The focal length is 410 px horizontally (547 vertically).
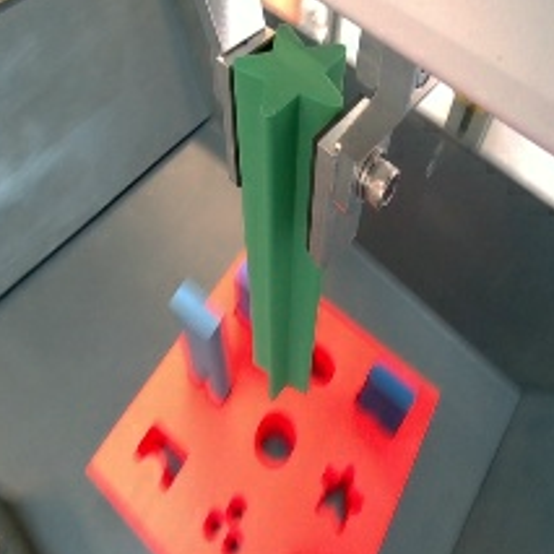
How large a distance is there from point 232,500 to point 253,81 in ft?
0.951

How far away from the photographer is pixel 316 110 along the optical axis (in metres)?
0.120

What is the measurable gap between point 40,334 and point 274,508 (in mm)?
306

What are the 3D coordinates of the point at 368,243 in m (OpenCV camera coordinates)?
(0.112, -0.031, 0.504)

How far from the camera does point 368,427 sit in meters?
0.369

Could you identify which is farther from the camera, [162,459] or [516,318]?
[516,318]

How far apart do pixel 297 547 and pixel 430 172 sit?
11.58 inches

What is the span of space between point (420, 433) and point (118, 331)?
0.329m

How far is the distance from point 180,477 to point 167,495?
0.015 meters

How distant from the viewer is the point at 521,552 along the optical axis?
0.333 m

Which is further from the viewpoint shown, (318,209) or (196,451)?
(196,451)

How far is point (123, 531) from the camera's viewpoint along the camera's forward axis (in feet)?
1.219

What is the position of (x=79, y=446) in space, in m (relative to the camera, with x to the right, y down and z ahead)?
(-0.199, 0.128, 0.403)

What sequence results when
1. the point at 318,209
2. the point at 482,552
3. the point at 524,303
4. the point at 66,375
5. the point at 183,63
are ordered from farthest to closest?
the point at 183,63, the point at 66,375, the point at 524,303, the point at 482,552, the point at 318,209

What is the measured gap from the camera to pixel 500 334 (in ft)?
1.406

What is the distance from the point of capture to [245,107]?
0.127 metres

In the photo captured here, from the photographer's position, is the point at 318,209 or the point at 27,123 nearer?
the point at 318,209

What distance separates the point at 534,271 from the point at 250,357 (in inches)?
10.77

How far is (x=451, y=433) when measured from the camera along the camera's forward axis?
42.0cm

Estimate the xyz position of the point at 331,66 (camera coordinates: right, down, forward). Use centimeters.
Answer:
(1.7, -5.0, 12.7)

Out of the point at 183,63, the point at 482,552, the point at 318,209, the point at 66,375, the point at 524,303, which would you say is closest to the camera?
the point at 318,209

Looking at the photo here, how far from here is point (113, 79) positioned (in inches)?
20.84

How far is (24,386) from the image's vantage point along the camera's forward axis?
1.402 feet
